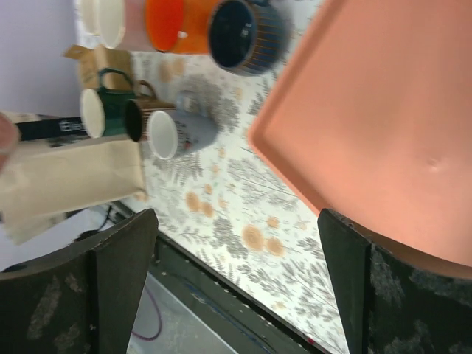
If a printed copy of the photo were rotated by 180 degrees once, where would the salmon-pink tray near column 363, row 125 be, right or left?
left
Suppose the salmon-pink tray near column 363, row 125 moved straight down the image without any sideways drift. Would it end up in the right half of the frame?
yes
